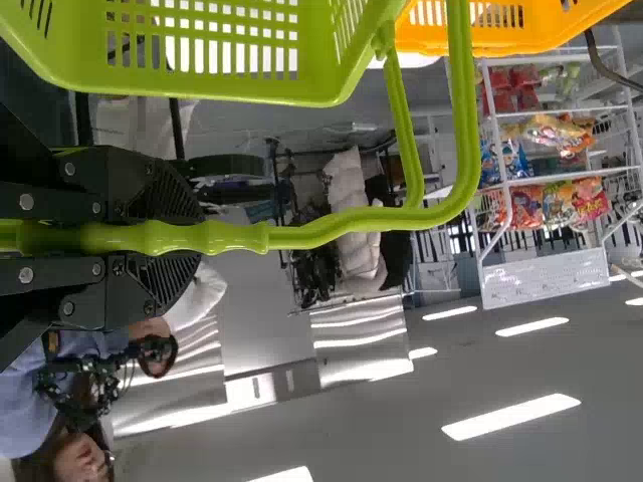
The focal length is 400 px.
Determine the distance from the spot at pixel [567, 201] to the spot at pixel [220, 317].
[A] 6.47 m [B] 4.08 m

B

Please report the distance between the lens and the spot at pixel [220, 317].
[A] 4.92 m [B] 2.58 m [C] 9.37 m

A

Kindly provide the distance between the spot at pixel [480, 360] and the spot at pixel [360, 421].
[A] 1.53 m [B] 2.15 m

B

The spot at pixel [428, 321] and the spot at pixel [308, 374]: which of them is farther from the lens?
[A] the spot at pixel [428, 321] [B] the spot at pixel [308, 374]

A

